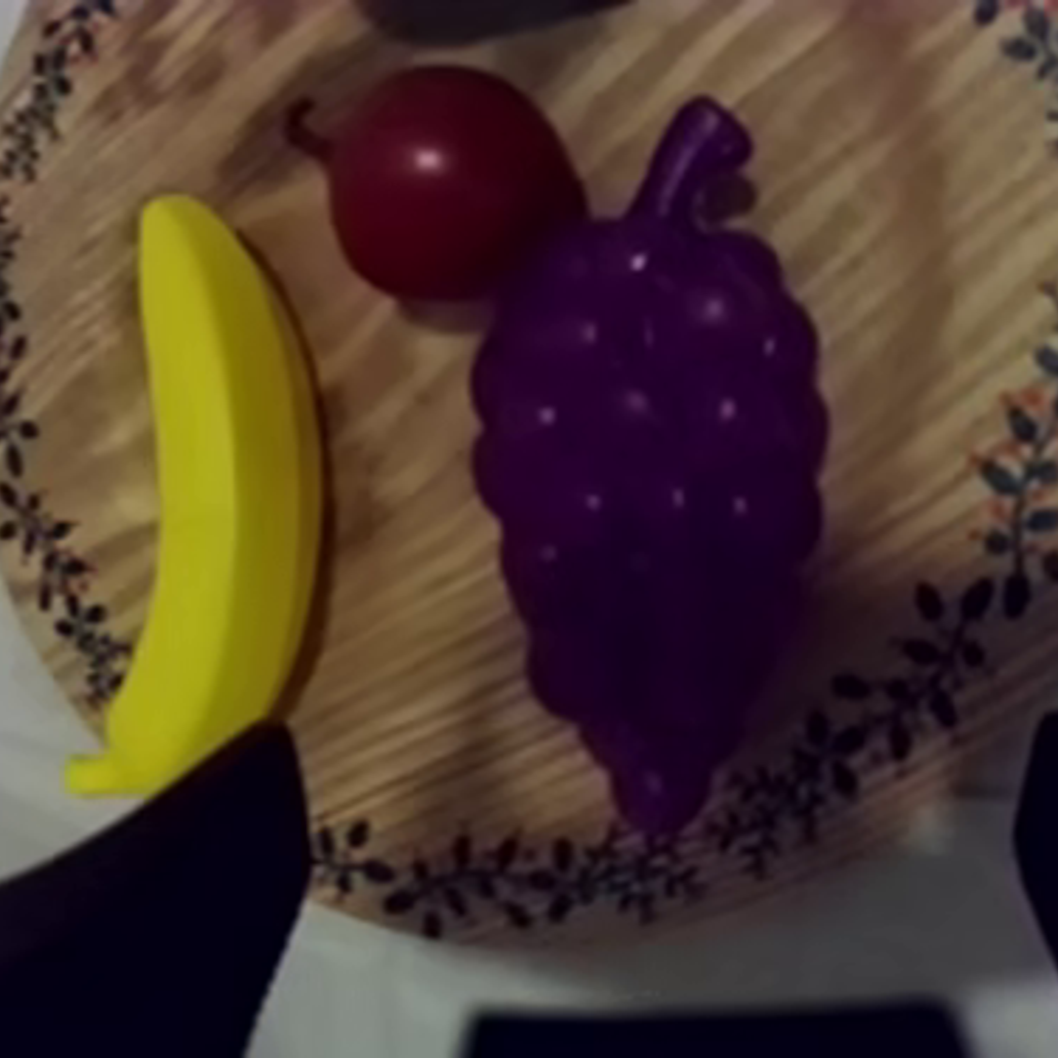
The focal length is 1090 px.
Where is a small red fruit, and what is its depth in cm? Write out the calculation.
Location: (457, 189)
Edges: (335, 226), (549, 125)
Size in pixels = sqrt((549 - 335)^2 + (226 - 125)^2) = 237 px
Real size: about 4.7 cm
Distance from the camera = focal length * real size / size in pixels = 1090 * 4.7 / 237 = 21.6 cm
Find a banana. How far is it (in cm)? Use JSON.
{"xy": [229, 372], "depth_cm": 22.4}
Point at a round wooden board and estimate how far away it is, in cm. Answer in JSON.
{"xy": [969, 178], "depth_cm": 20.9}
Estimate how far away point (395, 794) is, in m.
0.257
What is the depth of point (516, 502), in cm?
19.7
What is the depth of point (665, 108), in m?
0.230
